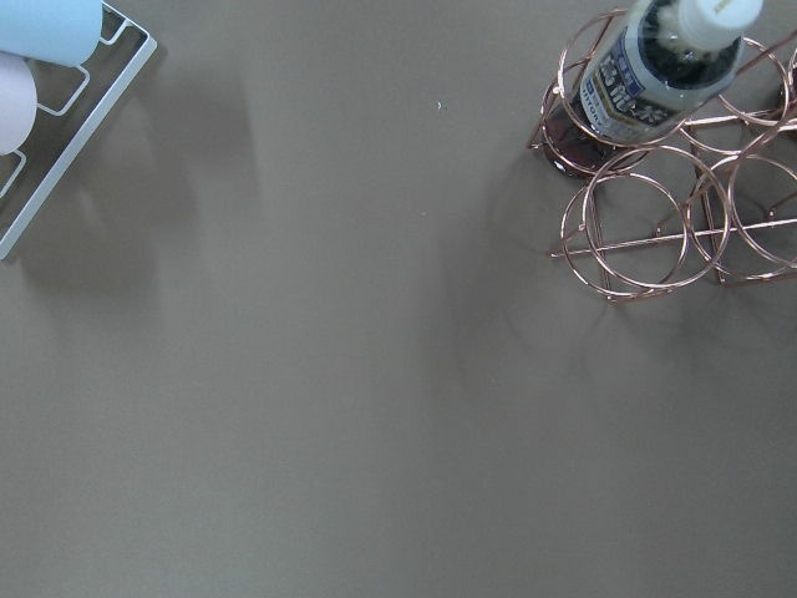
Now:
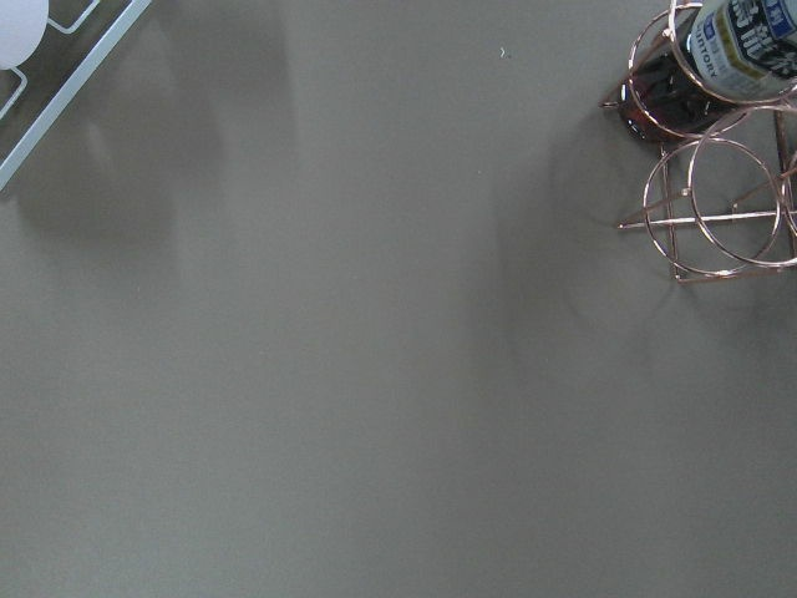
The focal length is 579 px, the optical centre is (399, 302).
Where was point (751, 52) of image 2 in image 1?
[619, 106]
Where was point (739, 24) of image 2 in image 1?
[607, 83]
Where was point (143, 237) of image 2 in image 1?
[130, 288]
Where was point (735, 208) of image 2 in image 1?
[658, 232]
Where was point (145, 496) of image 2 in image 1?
[138, 519]
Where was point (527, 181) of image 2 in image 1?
[466, 219]
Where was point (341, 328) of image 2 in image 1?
[306, 360]
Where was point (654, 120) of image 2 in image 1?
[567, 161]
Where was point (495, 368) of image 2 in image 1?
[446, 389]
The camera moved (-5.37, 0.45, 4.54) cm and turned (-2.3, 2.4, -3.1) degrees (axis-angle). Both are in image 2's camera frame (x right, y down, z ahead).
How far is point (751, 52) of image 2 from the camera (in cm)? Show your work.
In image 1: (619, 106)
Lens distortion: small
With the camera's turn undone = (619, 106) rotated by (2.3, -2.4, 3.1) degrees = (605, 95)
Disparity in x = 605 - 751 = -146 px
Pixels from centre = 605 - 399 = 206 px
Depth = (focal length * move right - pixels from centre * move ahead) / disparity = (579 * (-5.37) - 206 * 4.54) / (-146) = (-3109.23 - 935.24) / (-146) = -4044.47 / (-146) = 27.7 cm
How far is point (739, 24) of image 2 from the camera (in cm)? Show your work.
In image 1: (607, 83)
Lens distortion: small
With the camera's turn undone = (607, 83) rotated by (2.3, -2.4, 3.1) degrees = (595, 70)
Disparity in x = 595 - 739 = -144 px
Pixels from centre = 595 - 399 = 196 px
Depth = (focal length * move right - pixels from centre * move ahead) / disparity = (579 * (-5.37) - 196 * 4.54) / (-144) = (-3109.23 - 889.84) / (-144) = -3999.07 / (-144) = 27.8 cm
